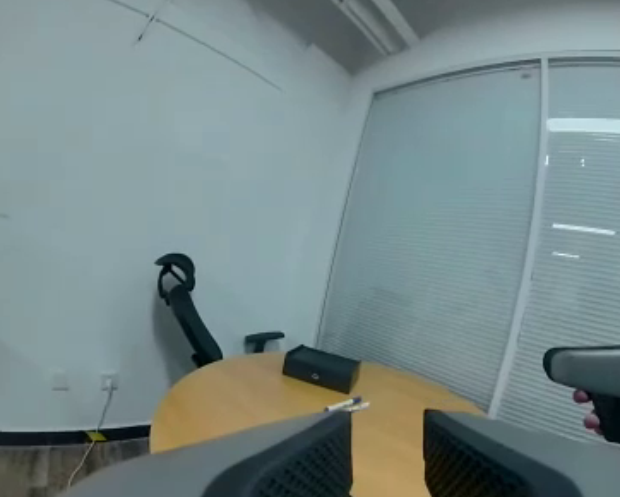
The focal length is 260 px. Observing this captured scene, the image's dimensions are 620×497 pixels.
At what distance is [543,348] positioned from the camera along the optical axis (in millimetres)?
686

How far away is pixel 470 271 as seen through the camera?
1.02 meters

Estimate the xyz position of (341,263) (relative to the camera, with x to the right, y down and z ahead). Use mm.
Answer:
(203, 93, 1699)

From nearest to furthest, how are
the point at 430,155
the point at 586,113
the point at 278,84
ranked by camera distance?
the point at 586,113, the point at 430,155, the point at 278,84

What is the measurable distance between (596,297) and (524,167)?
67.1 centimetres

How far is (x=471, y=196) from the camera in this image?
1.09 meters

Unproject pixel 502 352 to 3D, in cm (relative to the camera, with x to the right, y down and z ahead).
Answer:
(79.1, 43.1, 82.1)

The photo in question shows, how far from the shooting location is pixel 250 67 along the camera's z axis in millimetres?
1559

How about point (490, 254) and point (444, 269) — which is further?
point (444, 269)

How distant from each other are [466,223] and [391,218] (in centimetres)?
46.0

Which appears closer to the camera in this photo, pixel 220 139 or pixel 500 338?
pixel 500 338

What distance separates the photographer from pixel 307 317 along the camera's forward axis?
181.4cm

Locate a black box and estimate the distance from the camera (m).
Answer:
(322,367), 0.860 m

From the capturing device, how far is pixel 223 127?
152.6cm

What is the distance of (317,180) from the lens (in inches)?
77.51

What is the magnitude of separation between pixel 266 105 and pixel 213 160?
0.51 m

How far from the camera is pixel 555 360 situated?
0.371ft

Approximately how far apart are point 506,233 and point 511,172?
0.31 m
